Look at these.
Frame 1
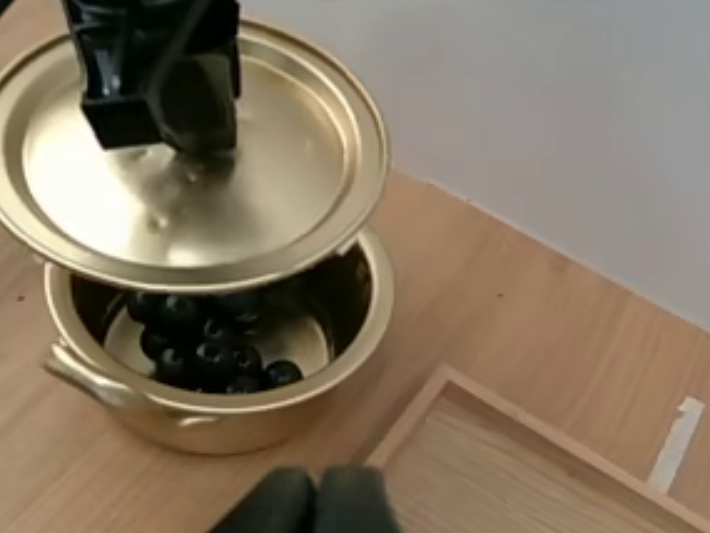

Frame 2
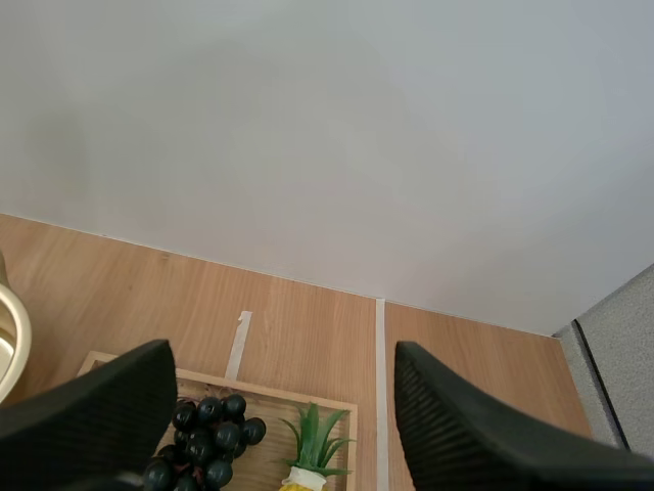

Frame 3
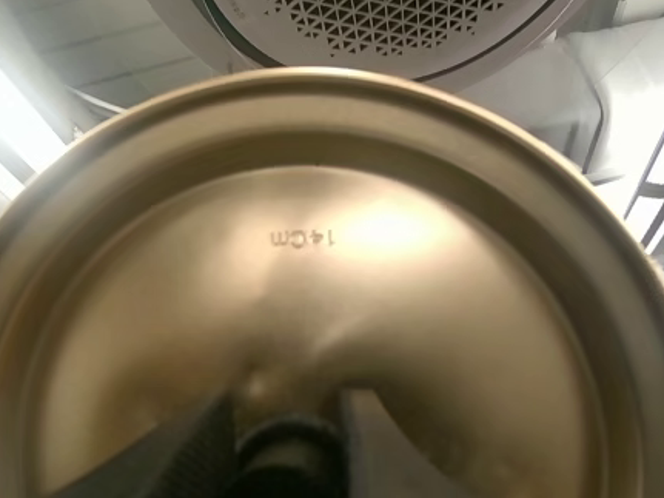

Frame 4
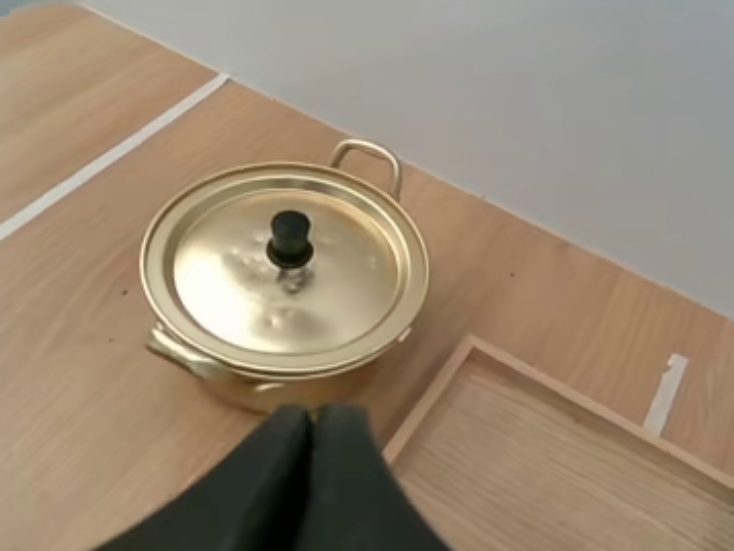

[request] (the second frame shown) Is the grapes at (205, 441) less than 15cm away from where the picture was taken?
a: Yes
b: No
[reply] b: No
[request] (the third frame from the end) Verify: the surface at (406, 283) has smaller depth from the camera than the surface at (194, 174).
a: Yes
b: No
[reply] b: No
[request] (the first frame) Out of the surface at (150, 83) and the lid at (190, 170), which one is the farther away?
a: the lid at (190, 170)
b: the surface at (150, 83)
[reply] a: the lid at (190, 170)
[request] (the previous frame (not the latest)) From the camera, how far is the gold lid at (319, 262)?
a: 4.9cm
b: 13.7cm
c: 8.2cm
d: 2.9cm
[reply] b: 13.7cm
